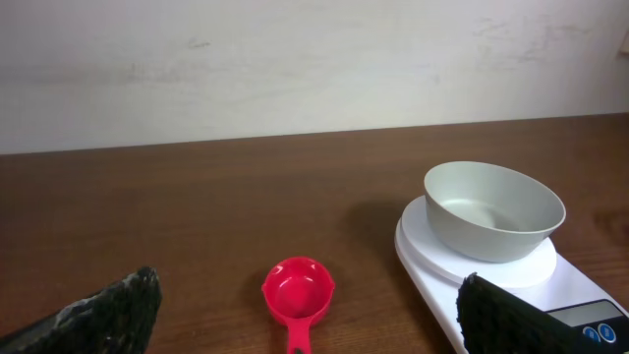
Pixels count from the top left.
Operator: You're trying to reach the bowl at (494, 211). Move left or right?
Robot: Relative to the end effector, the bowl falls on the right.
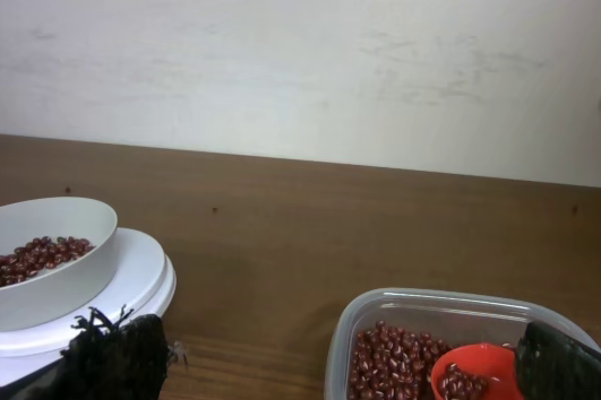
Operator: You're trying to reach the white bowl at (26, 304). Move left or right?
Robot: Relative to the end effector, the white bowl falls on the left.
